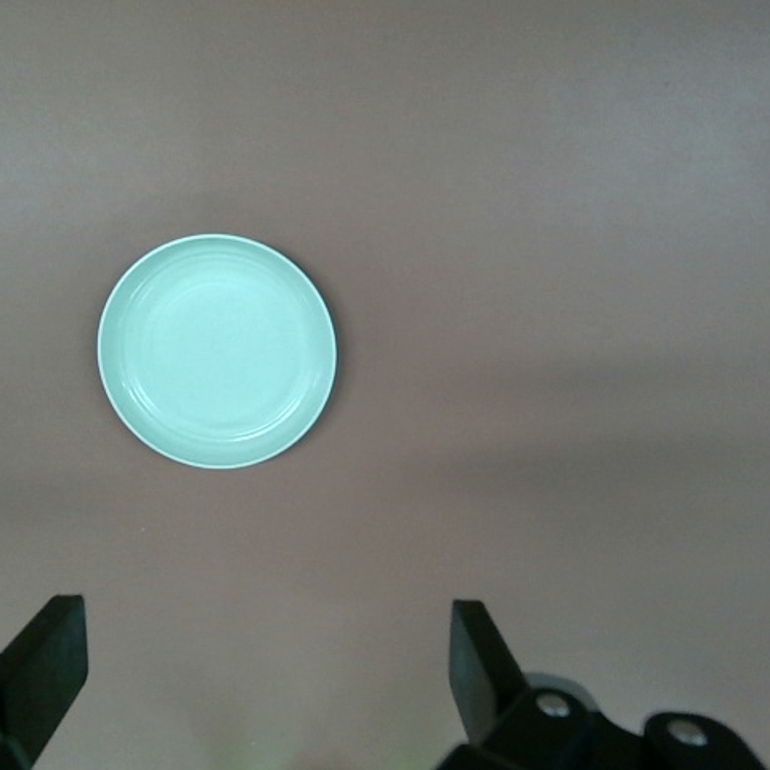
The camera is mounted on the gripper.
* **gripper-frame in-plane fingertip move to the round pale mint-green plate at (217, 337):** 70 mm left, then 59 mm up
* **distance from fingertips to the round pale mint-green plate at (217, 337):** 390 mm
